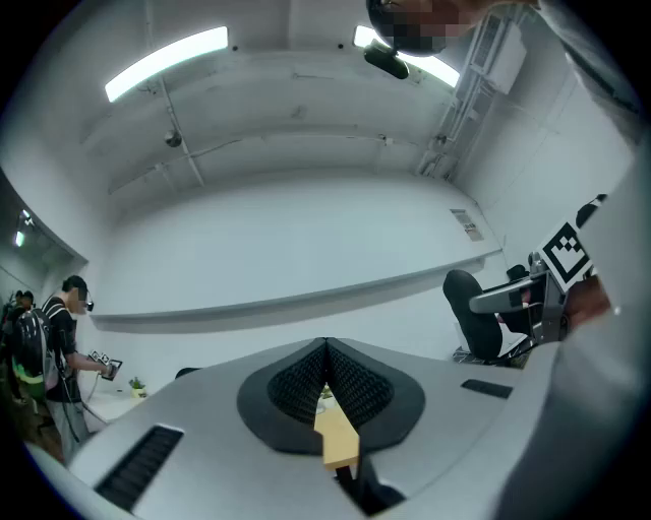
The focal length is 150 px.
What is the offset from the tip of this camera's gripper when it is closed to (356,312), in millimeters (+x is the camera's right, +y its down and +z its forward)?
(229, 348, 1040)

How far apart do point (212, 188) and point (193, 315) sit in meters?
1.469

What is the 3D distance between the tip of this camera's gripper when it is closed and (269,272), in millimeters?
1059

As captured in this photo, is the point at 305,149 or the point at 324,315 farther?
the point at 305,149

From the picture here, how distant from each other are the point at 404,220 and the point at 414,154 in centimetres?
127.0

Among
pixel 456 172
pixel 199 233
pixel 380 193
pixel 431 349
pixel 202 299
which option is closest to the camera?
pixel 202 299

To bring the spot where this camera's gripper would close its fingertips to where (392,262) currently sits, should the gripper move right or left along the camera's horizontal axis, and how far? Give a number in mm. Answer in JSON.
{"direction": "right", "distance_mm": 540}

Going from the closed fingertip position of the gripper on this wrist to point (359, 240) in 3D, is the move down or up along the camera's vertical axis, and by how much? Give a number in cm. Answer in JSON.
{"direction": "up", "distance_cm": 23.3}

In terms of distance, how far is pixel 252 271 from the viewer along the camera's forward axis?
1071mm

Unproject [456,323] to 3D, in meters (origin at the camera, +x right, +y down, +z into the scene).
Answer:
(1.204, 0.581, 1.113)

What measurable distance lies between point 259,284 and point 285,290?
191 millimetres

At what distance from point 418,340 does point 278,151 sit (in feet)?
7.752

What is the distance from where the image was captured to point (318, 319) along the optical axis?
109.9 cm

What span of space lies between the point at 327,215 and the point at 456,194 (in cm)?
234.5

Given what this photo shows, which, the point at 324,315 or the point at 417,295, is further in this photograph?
the point at 417,295

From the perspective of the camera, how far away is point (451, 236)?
1462 mm

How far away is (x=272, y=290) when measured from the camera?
101.7 centimetres

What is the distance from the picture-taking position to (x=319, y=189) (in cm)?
159.7

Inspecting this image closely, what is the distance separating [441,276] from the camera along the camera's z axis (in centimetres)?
137.5

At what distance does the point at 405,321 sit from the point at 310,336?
2.521ft

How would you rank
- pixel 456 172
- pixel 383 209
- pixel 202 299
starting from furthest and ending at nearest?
pixel 456 172
pixel 383 209
pixel 202 299

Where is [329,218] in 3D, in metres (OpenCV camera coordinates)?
(0.028, -0.390, 1.386)

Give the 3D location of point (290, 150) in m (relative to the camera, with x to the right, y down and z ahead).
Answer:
(-0.413, -1.286, 1.539)

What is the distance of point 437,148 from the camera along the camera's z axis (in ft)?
5.479

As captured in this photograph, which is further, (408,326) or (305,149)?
(305,149)

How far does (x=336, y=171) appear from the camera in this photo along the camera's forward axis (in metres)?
1.826

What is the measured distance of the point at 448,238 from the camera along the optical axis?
143.9 centimetres
